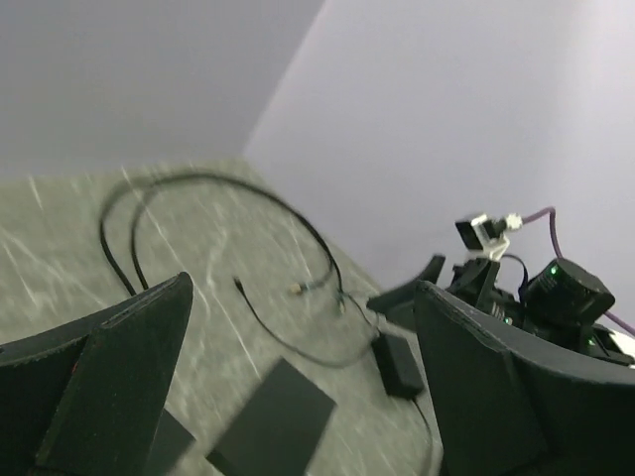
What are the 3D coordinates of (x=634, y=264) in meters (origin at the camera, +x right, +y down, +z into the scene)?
(0.554, 0.041, 0.668)

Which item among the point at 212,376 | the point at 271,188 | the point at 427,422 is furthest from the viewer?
the point at 271,188

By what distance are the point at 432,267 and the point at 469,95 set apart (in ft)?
1.324

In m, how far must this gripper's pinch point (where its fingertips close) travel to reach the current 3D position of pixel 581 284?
0.364

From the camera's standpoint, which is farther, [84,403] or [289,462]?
[289,462]

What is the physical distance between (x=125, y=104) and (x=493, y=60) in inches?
24.64

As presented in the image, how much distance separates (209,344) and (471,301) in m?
0.327

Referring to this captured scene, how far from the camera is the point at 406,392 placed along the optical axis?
2.033 feet

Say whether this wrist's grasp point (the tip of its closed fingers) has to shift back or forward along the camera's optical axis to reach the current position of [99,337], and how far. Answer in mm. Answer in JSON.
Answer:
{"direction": "back", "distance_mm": 61}

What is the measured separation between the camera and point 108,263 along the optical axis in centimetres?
51.3

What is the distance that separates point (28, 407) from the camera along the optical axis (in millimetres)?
67

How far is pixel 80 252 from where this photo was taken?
501mm

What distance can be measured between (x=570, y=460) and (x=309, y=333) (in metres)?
0.580

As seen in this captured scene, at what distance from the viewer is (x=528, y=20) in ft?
2.121

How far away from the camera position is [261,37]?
72.5 centimetres

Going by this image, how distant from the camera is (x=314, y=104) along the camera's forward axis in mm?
863

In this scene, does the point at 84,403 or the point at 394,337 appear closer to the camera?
the point at 84,403

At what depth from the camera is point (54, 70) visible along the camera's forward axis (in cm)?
46.9

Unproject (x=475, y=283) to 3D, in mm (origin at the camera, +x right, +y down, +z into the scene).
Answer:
(165, 44, 401)

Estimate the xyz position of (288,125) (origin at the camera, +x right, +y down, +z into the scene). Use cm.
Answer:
(-6.5, -26.9, 90.6)

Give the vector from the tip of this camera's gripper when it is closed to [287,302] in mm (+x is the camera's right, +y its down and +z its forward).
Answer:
(-43, 87, 503)

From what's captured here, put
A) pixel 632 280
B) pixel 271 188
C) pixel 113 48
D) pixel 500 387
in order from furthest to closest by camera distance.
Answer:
pixel 271 188, pixel 632 280, pixel 113 48, pixel 500 387

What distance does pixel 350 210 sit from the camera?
2.901 ft

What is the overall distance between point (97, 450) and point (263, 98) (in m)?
0.877

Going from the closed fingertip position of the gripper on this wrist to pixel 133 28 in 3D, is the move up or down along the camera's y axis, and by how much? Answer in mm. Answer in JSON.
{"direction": "up", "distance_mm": 300}

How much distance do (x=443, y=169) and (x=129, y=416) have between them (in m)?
0.759
